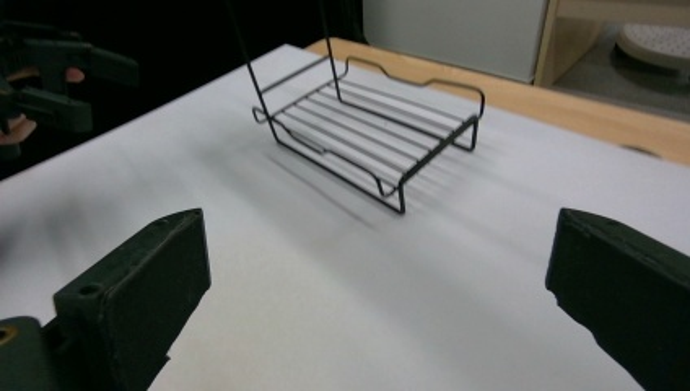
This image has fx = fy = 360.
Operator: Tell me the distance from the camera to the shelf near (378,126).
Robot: Roughly 41.1 centimetres from the viewpoint.
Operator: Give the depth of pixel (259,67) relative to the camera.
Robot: Depth: 60.3 centimetres.
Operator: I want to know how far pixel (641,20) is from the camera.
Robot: Depth: 107.0 centimetres.
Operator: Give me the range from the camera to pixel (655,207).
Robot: 26.7 centimetres from the camera.
